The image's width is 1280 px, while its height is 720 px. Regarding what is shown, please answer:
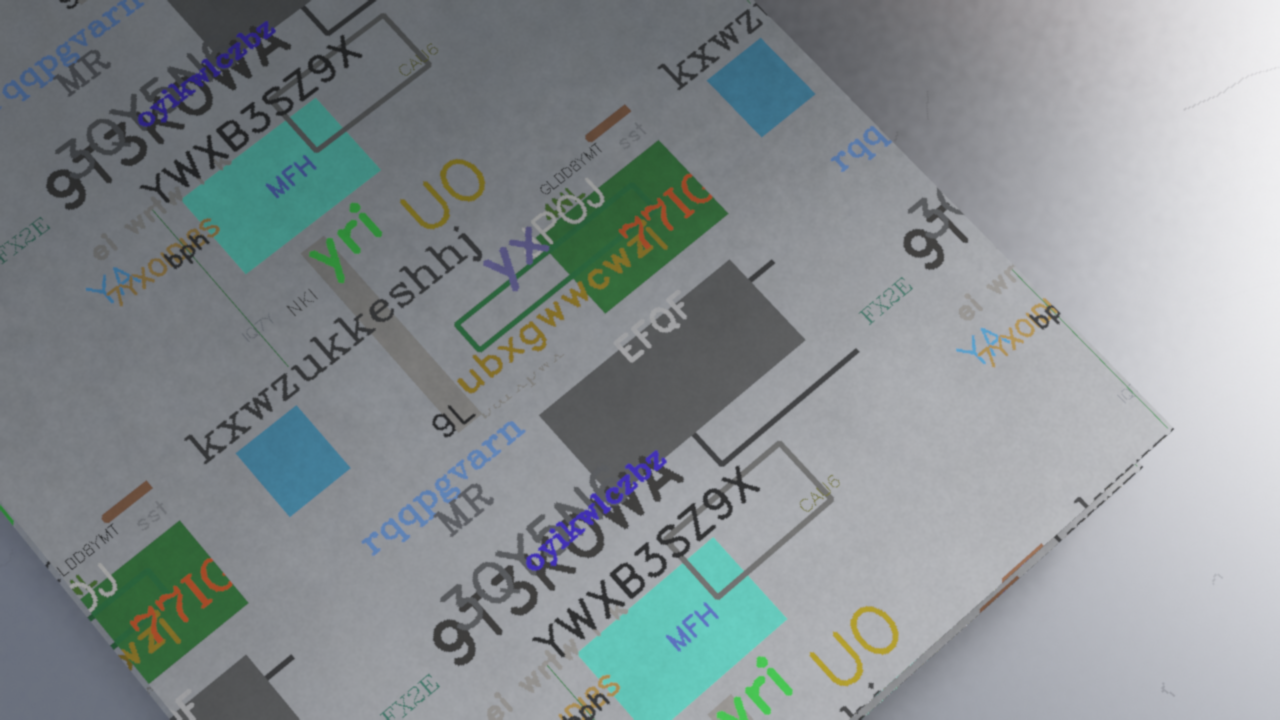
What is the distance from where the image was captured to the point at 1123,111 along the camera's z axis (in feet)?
1.522

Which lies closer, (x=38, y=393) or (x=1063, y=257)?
(x=38, y=393)

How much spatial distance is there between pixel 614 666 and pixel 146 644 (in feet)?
0.268

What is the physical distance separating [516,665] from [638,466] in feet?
0.138

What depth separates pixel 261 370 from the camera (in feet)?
1.363

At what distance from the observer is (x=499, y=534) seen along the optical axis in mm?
407

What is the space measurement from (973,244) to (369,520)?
12.3 cm

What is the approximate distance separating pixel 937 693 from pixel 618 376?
84 millimetres

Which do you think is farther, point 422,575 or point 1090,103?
point 1090,103

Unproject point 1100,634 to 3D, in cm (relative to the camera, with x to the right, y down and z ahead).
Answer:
(8.6, 5.1, 42.9)

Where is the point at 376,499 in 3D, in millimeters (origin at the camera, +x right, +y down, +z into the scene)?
(-47, 25, 408)

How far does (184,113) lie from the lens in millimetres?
432

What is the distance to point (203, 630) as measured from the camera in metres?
0.400

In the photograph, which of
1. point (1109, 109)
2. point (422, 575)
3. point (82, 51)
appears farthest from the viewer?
point (1109, 109)

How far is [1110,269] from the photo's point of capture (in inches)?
17.83

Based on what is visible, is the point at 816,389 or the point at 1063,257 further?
the point at 1063,257

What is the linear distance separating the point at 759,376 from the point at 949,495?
0.040 metres

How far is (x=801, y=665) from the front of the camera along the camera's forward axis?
400 millimetres

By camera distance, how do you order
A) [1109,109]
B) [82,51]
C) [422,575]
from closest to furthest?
[422,575] < [82,51] < [1109,109]

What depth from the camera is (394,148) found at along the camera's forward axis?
0.430 meters

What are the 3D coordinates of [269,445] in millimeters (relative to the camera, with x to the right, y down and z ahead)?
(-67, 15, 411)

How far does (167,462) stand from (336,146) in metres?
0.068

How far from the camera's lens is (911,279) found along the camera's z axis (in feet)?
1.390
